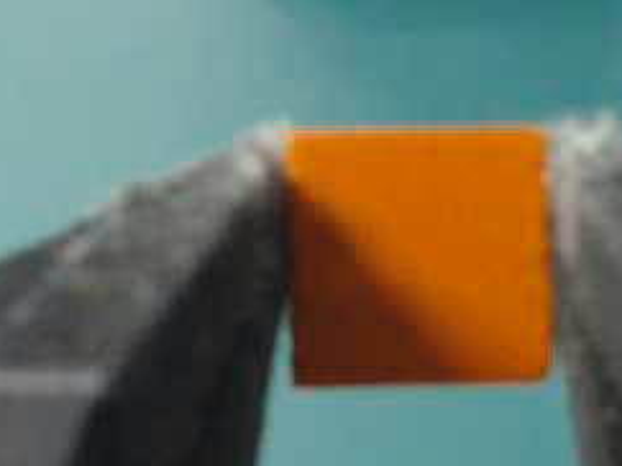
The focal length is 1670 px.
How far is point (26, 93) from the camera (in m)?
0.39
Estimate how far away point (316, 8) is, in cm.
39.9
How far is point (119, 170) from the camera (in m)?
0.38
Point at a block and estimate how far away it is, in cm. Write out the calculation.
Pixel: (421, 259)
Edges: (416, 129), (422, 382)
Size in pixels = sqrt((422 - 416)^2 + (382 - 129)^2) = 253 px
True size ≈ 2.4 cm
Depth = focal length * true size / size in pixels = 1670 * 2.4 / 253 = 15.8 cm
